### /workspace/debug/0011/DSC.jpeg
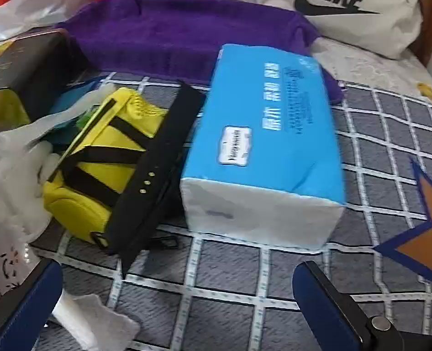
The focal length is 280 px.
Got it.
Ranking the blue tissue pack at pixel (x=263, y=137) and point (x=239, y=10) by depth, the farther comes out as point (x=239, y=10).
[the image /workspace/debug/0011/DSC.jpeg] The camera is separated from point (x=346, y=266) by 160 mm.
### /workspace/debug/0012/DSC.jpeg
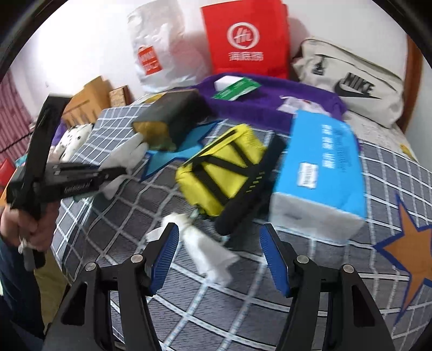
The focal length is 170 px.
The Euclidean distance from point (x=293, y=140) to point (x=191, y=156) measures 148 mm.
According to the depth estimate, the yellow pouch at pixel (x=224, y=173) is 175 mm from the camera.
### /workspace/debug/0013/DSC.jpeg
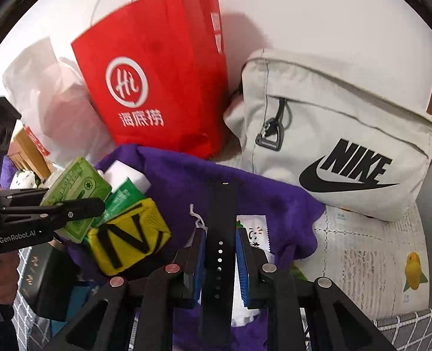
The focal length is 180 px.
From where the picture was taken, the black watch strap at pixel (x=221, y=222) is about 126 mm away.
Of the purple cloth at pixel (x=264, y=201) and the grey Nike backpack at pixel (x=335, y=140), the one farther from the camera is the purple cloth.
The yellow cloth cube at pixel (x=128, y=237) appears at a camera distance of 195 mm.
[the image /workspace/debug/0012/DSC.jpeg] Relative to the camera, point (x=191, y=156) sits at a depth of 245 mm.
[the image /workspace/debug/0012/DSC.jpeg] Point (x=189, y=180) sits 163 mm from the camera.
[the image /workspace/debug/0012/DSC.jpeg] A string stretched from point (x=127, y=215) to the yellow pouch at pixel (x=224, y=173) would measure 137 mm.
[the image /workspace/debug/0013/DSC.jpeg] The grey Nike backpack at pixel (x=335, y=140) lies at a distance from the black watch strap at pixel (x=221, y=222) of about 153 mm.
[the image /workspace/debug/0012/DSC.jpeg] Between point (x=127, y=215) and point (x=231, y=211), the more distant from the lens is point (x=127, y=215).
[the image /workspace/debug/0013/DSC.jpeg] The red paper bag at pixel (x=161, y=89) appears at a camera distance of 217 mm.
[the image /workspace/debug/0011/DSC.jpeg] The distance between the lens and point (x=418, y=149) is 242 mm.
